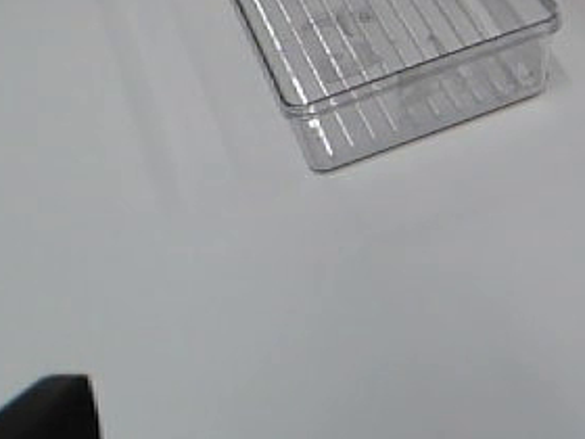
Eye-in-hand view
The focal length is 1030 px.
estimated depth of point (x=214, y=306) = 442 mm
estimated depth of point (x=360, y=36) = 532 mm
estimated depth of point (x=184, y=201) = 481 mm
estimated depth of point (x=385, y=348) = 414 mm
estimated depth of point (x=291, y=389) = 411 mm
estimated depth of point (x=391, y=356) = 412 mm
range to point (x=266, y=304) = 438 mm
